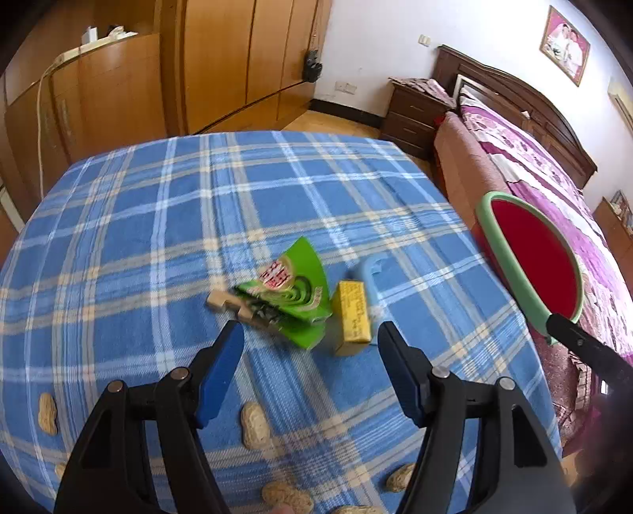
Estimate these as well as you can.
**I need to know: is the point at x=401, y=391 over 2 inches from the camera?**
Yes

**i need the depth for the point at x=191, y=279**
Depth: 6.2 inches.

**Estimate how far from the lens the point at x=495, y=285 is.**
Close to 8.1 inches.

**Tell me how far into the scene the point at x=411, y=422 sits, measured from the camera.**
4.8 inches.

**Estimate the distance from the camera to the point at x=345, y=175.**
It's 10.7 inches away.

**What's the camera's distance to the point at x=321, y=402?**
Maybe 4.9 inches.

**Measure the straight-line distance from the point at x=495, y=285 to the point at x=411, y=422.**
6.8 inches

